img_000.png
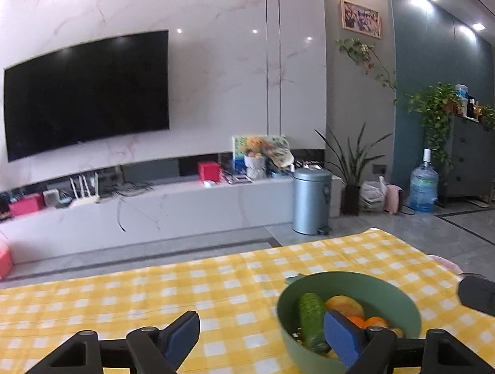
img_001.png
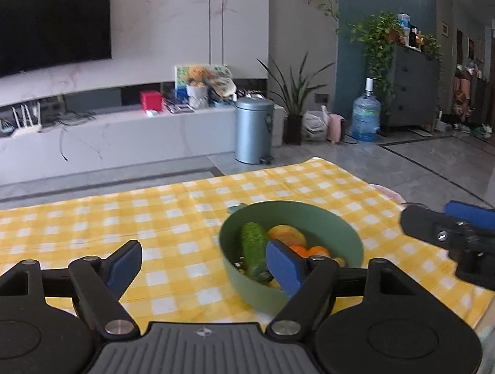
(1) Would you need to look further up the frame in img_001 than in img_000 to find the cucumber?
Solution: yes
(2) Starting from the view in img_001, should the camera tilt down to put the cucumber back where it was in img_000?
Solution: no
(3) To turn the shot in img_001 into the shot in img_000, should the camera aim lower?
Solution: no
